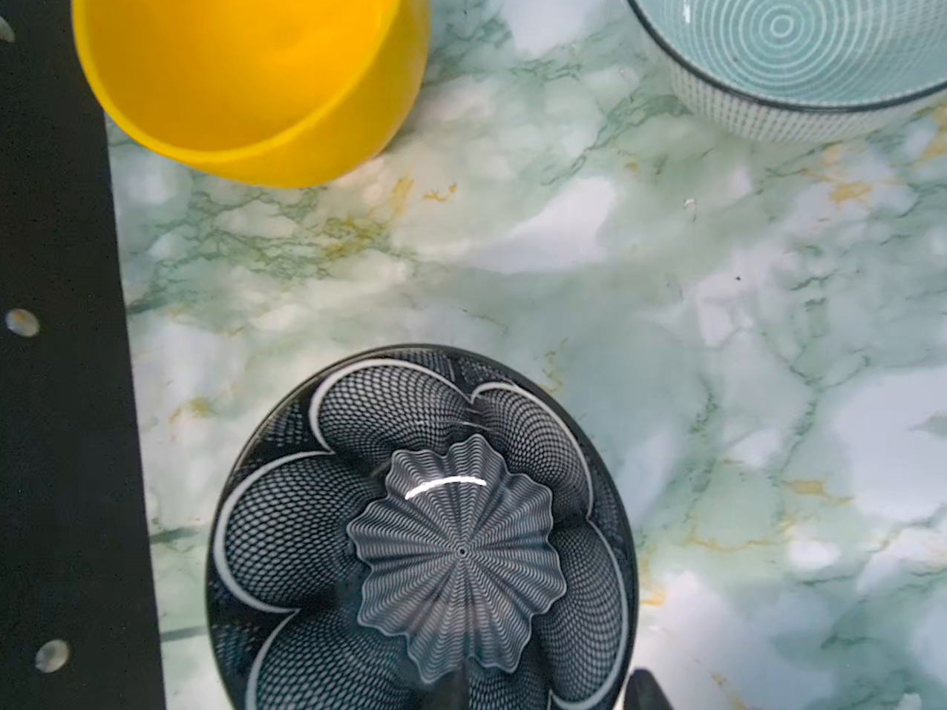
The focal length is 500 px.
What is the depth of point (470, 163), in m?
0.191
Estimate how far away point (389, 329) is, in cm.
19.2
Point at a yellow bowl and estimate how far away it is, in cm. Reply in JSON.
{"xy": [260, 80], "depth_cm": 19.1}
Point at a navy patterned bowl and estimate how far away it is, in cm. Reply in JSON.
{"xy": [423, 541], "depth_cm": 15.7}
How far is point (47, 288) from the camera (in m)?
0.162
